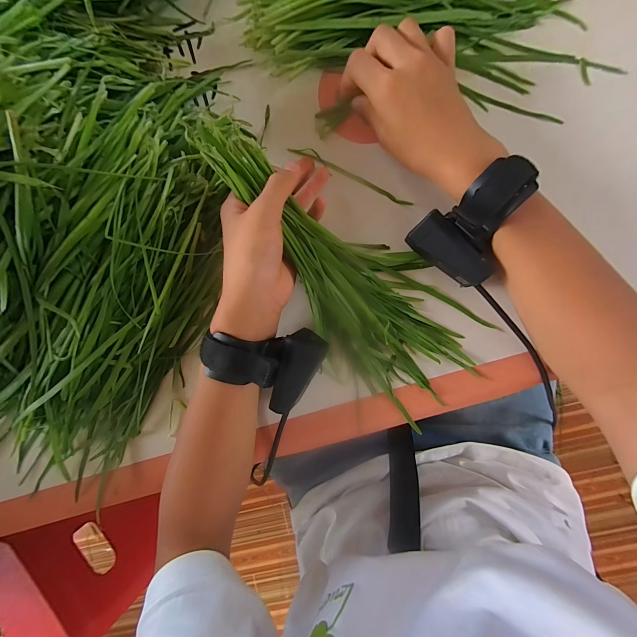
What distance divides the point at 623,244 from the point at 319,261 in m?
0.264

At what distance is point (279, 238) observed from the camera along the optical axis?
0.743 ft

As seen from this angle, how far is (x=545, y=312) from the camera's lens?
224 millimetres

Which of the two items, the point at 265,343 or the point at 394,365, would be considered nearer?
the point at 265,343

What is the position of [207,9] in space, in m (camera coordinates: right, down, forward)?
(-0.114, -0.317, 0.307)

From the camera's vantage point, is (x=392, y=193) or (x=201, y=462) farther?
(x=392, y=193)

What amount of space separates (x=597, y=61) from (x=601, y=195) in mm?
119

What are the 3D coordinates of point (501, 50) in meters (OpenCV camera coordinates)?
(0.168, -0.247, 0.274)

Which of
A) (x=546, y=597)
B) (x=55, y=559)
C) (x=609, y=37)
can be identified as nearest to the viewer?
(x=546, y=597)

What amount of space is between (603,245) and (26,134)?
454 mm

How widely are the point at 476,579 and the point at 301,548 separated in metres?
0.218

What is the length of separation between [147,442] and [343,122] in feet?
1.195

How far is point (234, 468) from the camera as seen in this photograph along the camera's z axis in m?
0.240

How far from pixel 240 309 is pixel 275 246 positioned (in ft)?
0.176

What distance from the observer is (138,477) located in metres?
0.292

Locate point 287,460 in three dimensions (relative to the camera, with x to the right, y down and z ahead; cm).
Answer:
(-4.4, 20.2, 42.4)

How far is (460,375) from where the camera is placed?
267 mm

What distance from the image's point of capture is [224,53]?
0.303 metres

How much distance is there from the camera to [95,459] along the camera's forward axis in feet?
0.966

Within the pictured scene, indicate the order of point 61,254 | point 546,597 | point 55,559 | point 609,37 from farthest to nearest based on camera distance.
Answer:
point 55,559, point 609,37, point 61,254, point 546,597

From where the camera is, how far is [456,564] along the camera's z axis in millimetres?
238

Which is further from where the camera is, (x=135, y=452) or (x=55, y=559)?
(x=55, y=559)

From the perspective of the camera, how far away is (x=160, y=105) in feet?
0.898
